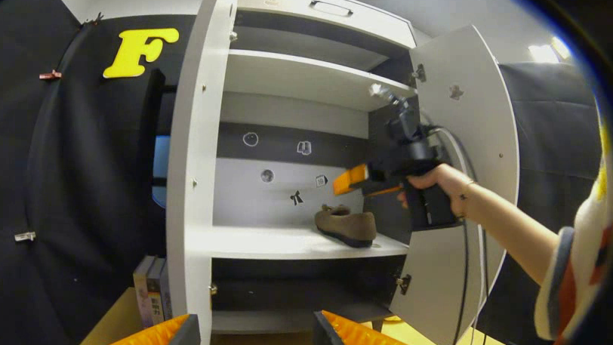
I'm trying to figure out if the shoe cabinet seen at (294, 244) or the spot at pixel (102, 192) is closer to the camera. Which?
The shoe cabinet seen at (294, 244)
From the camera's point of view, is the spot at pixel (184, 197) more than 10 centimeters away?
Yes
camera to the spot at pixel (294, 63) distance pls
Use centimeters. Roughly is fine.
About 48 centimeters
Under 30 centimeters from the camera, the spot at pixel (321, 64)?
No
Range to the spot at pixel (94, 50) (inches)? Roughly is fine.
About 23 inches
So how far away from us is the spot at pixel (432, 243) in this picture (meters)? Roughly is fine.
About 0.46 meters
